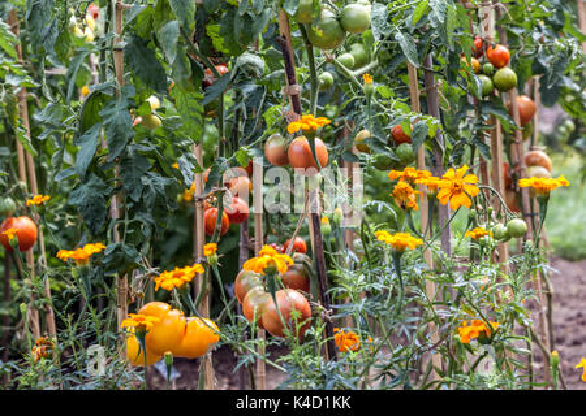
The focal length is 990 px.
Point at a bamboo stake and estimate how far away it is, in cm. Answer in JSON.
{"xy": [24, 170], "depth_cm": 225.4}
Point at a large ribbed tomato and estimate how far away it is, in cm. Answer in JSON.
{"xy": [287, 315], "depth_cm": 146.6}
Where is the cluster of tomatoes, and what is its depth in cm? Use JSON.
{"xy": [284, 297], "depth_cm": 147.5}
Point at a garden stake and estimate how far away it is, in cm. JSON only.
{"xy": [313, 198], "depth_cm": 151.2}
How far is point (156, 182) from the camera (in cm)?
163.4
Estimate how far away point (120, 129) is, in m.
1.533
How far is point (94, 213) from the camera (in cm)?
158.1
